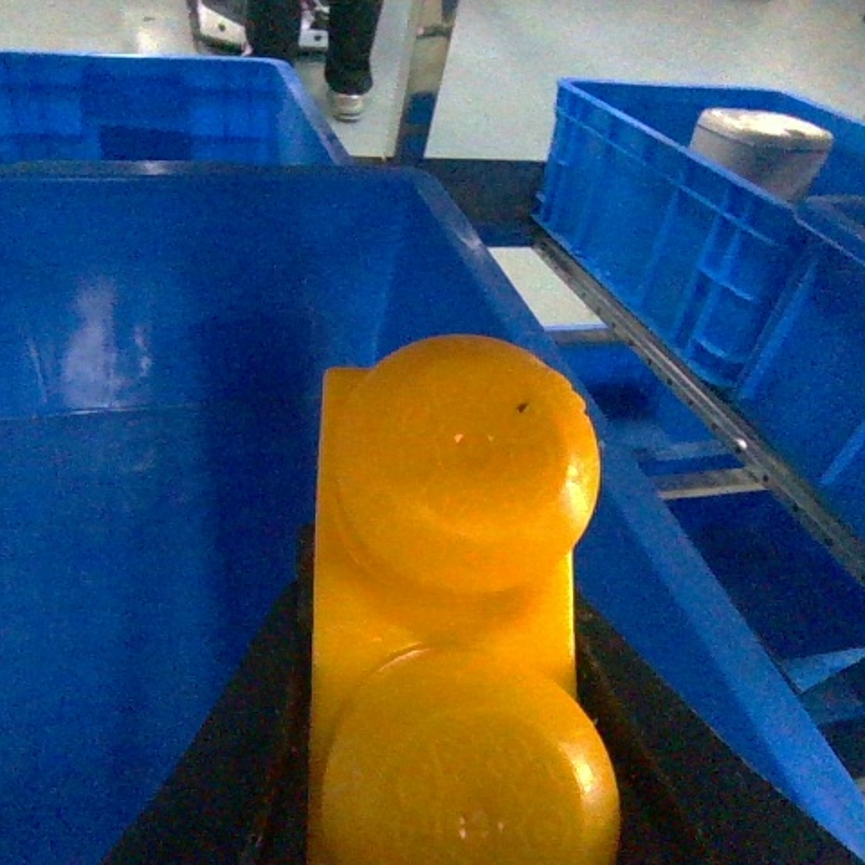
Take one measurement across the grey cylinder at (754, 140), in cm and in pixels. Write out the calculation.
Physical size ≈ 14.1 cm
Edges: (700, 113), (818, 172)
Size in the image = sqrt((818 - 700)^2 + (172 - 113)^2) = 132 px
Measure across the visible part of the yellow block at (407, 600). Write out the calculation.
Physical size ≈ 2.7 cm
Edges: (314, 600), (572, 600)
Size in the image = 572 - 314 = 258 px
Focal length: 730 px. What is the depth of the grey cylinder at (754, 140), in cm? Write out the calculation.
Distance = focal length * physical size / size in the image = 730 * 14.1 / 132 = 78.0 cm
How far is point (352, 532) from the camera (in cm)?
7.3
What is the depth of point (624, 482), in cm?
26.1
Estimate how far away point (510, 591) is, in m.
0.07
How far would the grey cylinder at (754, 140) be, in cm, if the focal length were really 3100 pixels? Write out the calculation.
Distance = focal length * physical size / size in the image = 3100 * 14.1 / 132 = 331.1 cm
